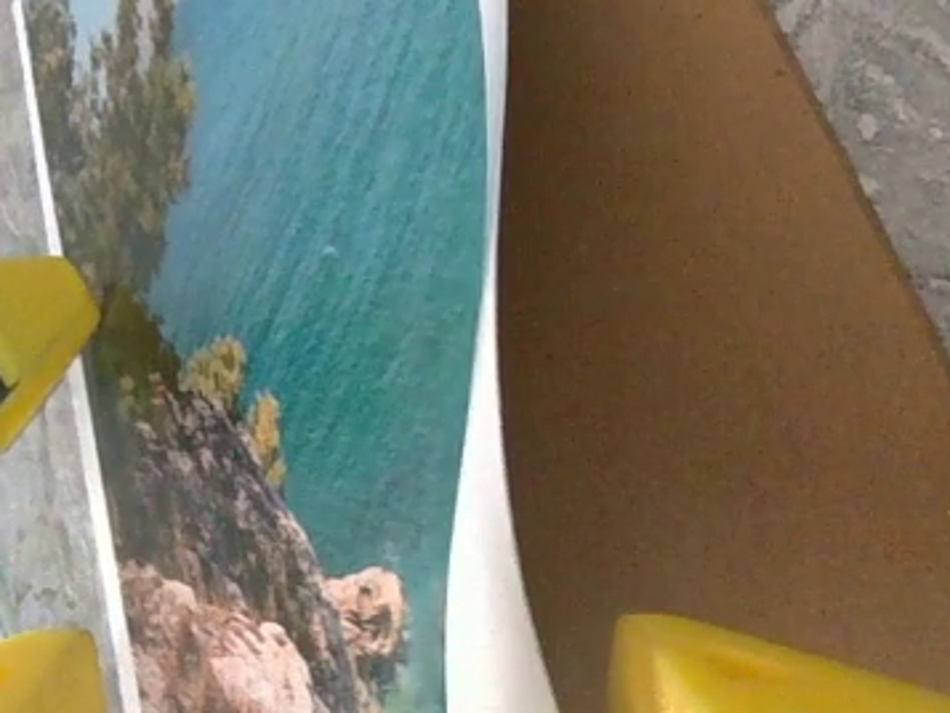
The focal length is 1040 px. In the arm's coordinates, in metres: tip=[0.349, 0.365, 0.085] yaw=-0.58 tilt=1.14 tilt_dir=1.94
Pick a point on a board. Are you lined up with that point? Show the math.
Board: at (714, 304)
Where the gripper would land, going straight down: (815, 594)
Offset right in the image ~ -0.011 m
Offset up in the image ~ 0.036 m
Image right, in the arm's axes = (cos(yaw), sin(yaw)) = (cos(-0.58), sin(-0.58)) = (0.836, -0.548)
Image up, in the arm's axes = (-sin(yaw), cos(yaw)) = (0.548, 0.836)
Move = offset right * image right + offset up * image up = -0.011 * (0.836, -0.548) + 0.036 * (0.548, 0.836) = (0.011, 0.036) m
Goal = tip + move = (0.349, 0.365) + (0.011, 0.036) = (0.360, 0.401) m
Distance to move = sqrt(0.011**2 + 0.036**2) = 0.038 m
Lined up (within 0.02 m)? 0.038 >= 0.02, so no
